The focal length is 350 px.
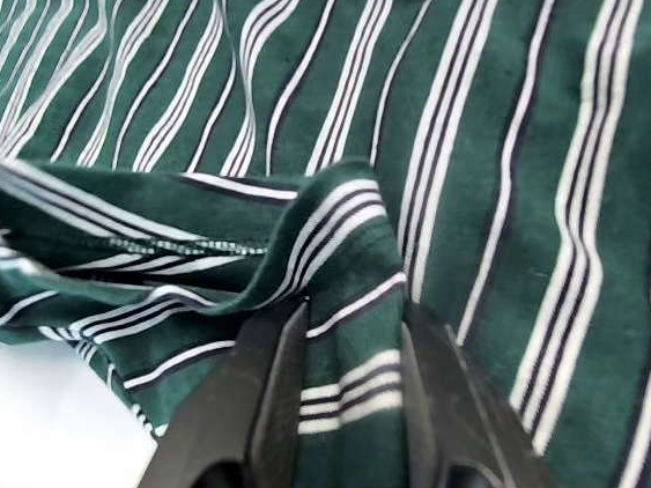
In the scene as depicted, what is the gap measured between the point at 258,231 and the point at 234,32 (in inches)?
3.52

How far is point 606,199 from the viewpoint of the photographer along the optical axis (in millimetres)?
79

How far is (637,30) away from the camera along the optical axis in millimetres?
90

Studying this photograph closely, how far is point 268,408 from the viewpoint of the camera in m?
0.059

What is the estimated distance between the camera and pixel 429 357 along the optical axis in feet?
0.226

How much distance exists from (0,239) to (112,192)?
0.107ft

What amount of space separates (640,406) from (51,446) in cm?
17.2

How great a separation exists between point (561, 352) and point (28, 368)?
0.176 metres

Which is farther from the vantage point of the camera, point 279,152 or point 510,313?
point 279,152

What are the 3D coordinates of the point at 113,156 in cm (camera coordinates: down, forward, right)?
(-3.5, 14.7, -8.6)

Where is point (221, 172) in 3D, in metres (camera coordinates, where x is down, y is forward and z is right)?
(-0.025, 0.127, -0.037)

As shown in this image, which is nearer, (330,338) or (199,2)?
(330,338)

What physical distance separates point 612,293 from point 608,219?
0.66 inches

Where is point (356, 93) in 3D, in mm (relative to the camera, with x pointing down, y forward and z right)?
(-48, 115, 10)

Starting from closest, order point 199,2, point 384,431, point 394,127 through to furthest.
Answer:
1. point 384,431
2. point 394,127
3. point 199,2

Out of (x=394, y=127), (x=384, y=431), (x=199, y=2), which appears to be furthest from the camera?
(x=199, y=2)

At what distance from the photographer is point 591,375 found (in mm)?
71

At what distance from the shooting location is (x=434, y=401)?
0.060 m

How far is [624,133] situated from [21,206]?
14.4cm

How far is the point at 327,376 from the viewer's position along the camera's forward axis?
0.083 metres

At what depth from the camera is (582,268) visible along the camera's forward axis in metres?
0.076

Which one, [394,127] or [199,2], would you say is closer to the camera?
[394,127]

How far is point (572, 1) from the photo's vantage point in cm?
9.7
